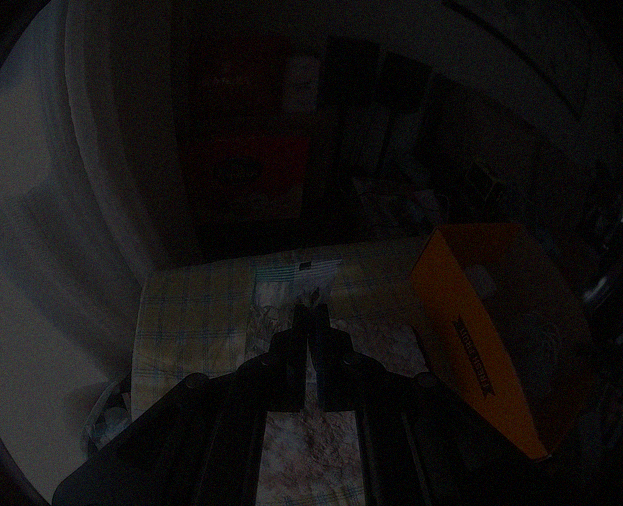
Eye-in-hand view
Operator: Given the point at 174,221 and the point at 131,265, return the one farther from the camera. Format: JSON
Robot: {"answer": "point at 174,221"}
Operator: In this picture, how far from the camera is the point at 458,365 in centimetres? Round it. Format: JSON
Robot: {"answer_cm": 21}
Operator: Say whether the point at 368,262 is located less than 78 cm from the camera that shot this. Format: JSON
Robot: {"answer": true}
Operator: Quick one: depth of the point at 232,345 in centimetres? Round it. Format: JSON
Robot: {"answer_cm": 23}
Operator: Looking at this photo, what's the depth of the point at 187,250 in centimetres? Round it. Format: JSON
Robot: {"answer_cm": 43}
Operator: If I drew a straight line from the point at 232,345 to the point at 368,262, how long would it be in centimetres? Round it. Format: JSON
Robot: {"answer_cm": 21}
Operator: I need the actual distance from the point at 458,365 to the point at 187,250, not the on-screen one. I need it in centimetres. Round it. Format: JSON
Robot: {"answer_cm": 48}
